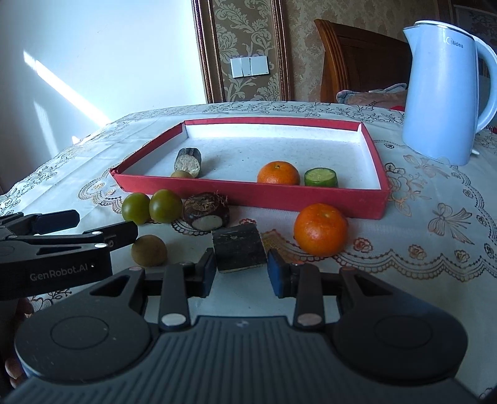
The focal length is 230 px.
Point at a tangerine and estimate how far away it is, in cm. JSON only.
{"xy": [320, 227], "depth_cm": 15.7}
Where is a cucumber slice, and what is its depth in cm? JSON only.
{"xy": [316, 177], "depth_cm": 20.9}
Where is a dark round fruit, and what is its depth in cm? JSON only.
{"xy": [135, 205], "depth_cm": 21.6}
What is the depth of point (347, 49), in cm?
96.3
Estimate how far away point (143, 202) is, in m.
0.220
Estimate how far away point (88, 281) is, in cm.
9.6
